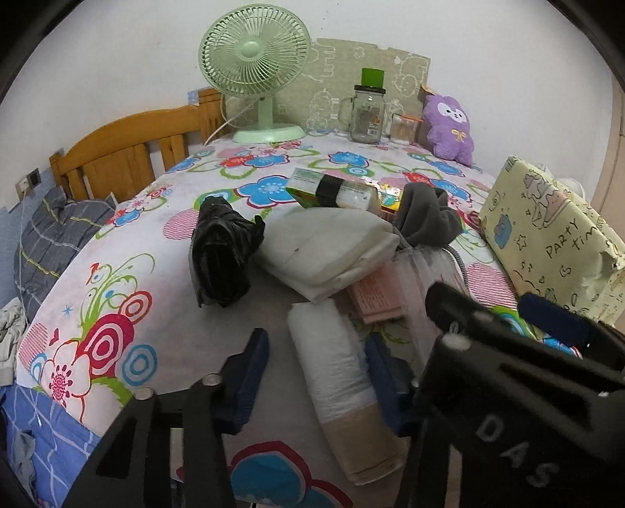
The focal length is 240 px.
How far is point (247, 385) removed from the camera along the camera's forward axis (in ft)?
0.264

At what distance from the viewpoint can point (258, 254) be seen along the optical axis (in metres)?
0.155

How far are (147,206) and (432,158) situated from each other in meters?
0.569

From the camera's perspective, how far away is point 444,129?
0.452 meters

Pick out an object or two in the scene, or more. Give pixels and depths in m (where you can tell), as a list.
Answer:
- green fan [254,59]
- flowered tablecloth [129,274]: 0.159 m
- boxed tube [332,192]: 0.171 m
- green lid [373,78]: 0.387 m
- wooden headboard [129,152]: 0.560 m
- folded white cloth [328,246]: 0.136 m

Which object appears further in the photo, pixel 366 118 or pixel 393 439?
pixel 366 118

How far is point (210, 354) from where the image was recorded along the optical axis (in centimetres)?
11.9

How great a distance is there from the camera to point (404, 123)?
1.597ft

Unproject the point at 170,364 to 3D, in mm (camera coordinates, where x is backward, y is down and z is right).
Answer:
(-111, 51, -82)

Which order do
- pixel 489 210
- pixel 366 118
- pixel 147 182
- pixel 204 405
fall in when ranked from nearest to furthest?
1. pixel 204 405
2. pixel 489 210
3. pixel 366 118
4. pixel 147 182

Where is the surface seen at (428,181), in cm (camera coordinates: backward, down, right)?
(-33.2, -14.6, 18.0)

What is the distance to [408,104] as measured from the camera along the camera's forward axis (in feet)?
1.701

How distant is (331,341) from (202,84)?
0.754 meters

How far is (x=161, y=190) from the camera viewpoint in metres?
0.275

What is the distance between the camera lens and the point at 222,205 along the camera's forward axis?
0.508 feet

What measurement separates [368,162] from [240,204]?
243mm

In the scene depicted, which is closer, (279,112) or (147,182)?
(279,112)

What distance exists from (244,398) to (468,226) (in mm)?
283
